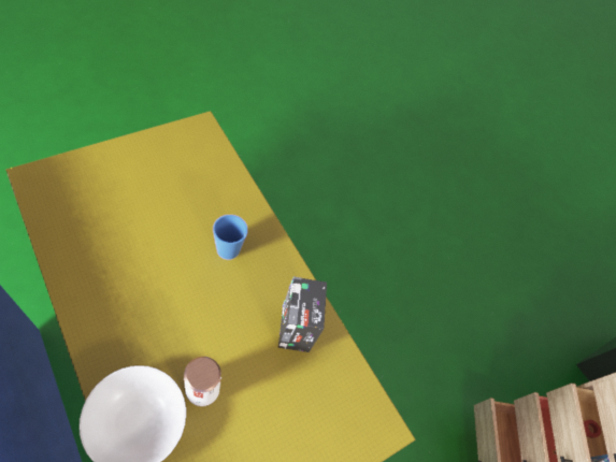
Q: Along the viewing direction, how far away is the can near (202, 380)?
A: It's about 32.7 inches away.
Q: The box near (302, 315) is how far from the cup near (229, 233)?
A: About 12.2 inches.
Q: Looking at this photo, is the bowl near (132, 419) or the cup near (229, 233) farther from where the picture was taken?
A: I think the cup.
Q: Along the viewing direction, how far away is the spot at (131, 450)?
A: It's roughly 33.5 inches from the lens.
